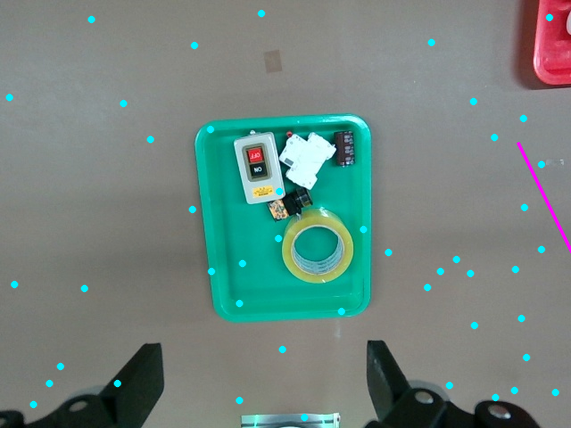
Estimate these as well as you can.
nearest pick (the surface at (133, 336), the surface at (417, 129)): the surface at (417, 129)
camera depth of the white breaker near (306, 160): 51 cm
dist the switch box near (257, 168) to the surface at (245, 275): 20 cm
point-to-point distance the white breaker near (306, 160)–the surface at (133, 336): 45 cm
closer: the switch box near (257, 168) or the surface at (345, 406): the switch box near (257, 168)
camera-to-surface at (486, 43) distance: 51 cm
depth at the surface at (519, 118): 54 cm
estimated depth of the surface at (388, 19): 50 cm
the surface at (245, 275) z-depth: 60 cm
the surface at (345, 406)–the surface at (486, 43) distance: 67 cm
